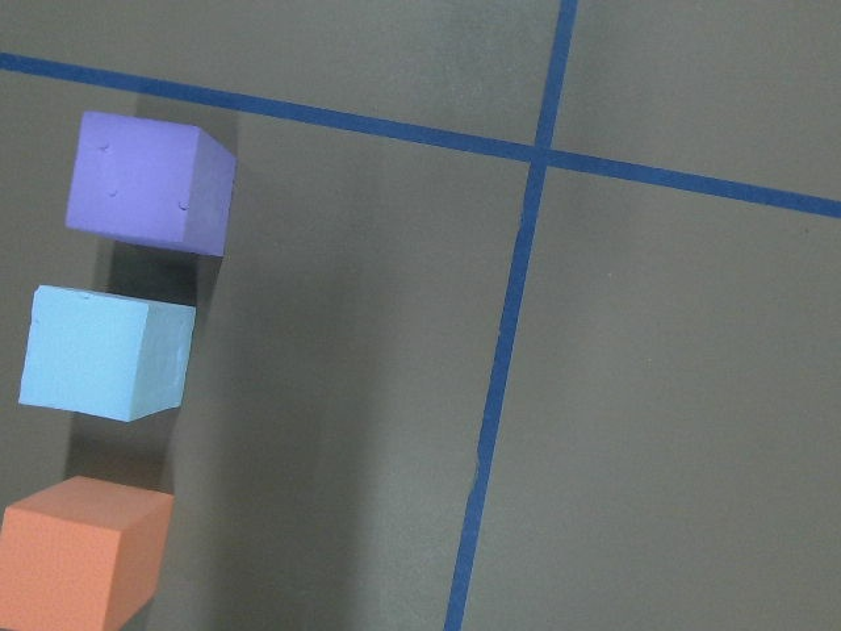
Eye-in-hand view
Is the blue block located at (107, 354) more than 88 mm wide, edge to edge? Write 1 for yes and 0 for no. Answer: 0
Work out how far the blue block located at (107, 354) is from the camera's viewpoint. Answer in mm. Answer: 297
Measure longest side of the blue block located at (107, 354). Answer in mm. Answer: 83
